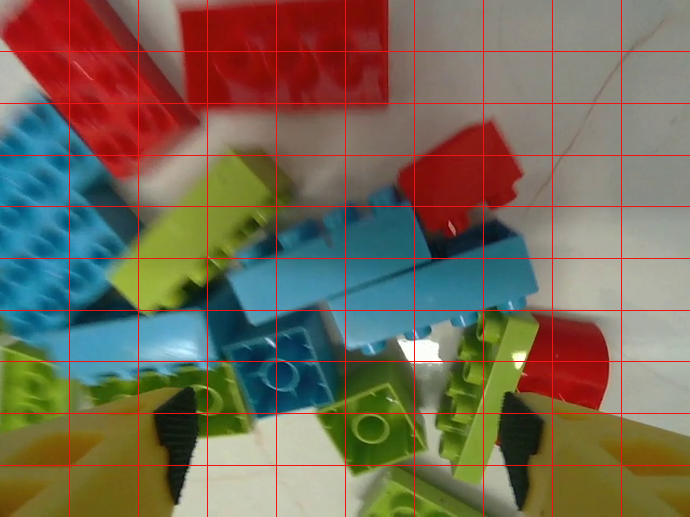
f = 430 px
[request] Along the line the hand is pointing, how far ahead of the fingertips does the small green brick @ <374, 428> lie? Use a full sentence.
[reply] The along-axis distance from the fingertips to the small green brick @ <374, 428> works out to 0.046m.
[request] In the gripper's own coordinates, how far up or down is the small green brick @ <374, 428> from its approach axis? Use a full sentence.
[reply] The up/down move of the end effector in its own frame that lines it up with the small green brick @ <374, 428> is 0.058m down.
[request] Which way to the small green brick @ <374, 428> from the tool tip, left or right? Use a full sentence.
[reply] Compared with the jaws, the small green brick @ <374, 428> is off to the right.
